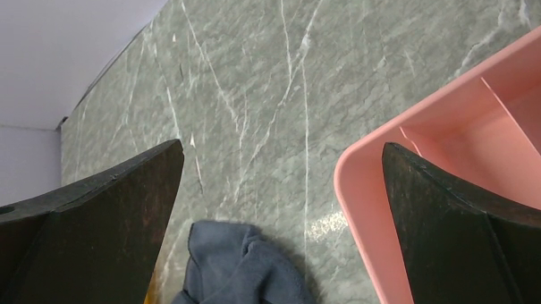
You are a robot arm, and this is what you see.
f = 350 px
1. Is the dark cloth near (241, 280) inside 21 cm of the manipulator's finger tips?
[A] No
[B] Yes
A
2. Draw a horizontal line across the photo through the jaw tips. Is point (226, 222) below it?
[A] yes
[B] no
A
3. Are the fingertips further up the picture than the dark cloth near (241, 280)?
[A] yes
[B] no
A
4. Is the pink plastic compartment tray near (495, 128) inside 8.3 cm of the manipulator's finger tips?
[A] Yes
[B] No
B
